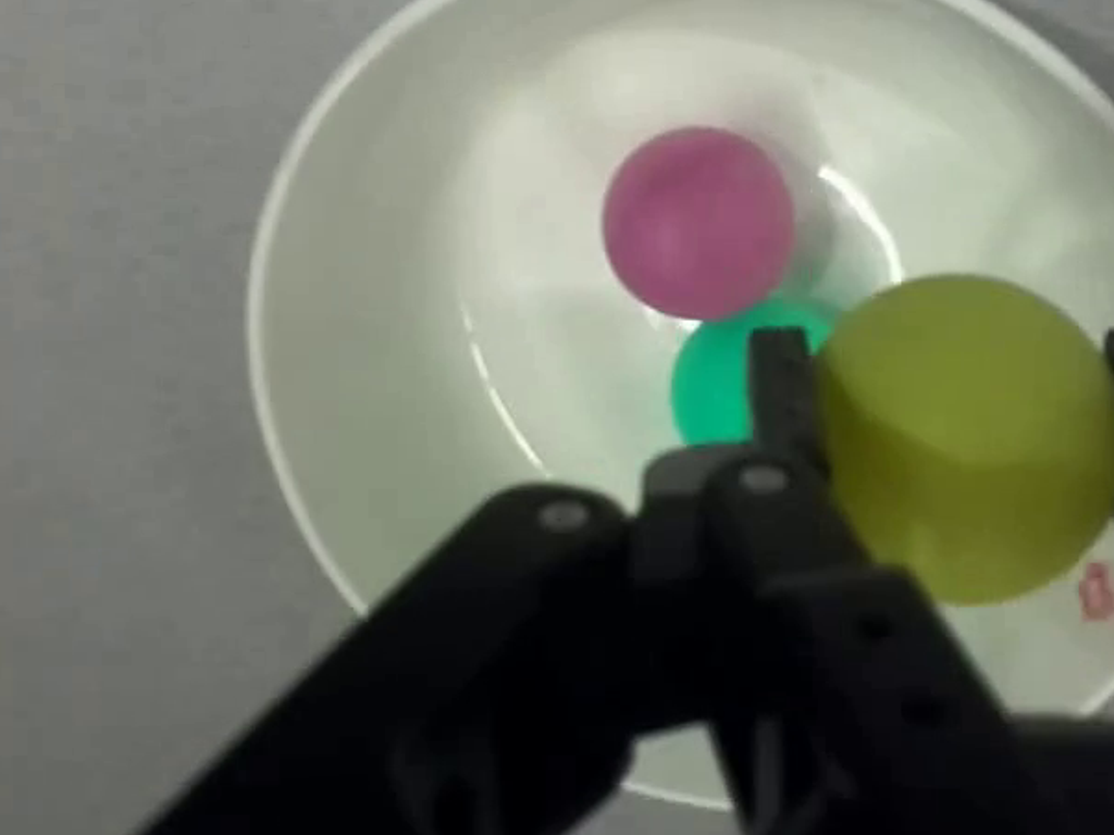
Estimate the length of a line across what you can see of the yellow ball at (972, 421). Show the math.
True size ~ 4.1 cm
Endpoints: (941, 277), (1011, 599)
Size in the image = sqrt((1011 - 941)**2 + (599 - 277)**2) = 330 px
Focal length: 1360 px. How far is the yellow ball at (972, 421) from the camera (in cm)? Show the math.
Depth = focal length * true size / size in the image = 1360 * 4.1 / 330 = 16.9 cm
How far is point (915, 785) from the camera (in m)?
0.080
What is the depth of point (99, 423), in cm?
37.5
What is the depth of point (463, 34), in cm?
24.5
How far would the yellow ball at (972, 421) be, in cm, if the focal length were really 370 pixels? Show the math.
Depth = focal length * true size / size in the image = 370 * 4.1 / 330 = 4.6 cm
